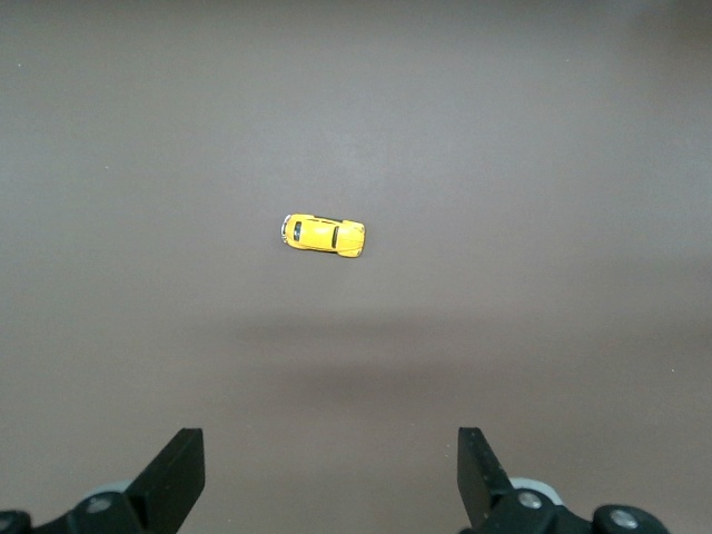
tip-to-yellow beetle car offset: Left 5.8 centimeters, then up 7.7 centimeters, then forward 40.6 centimeters.
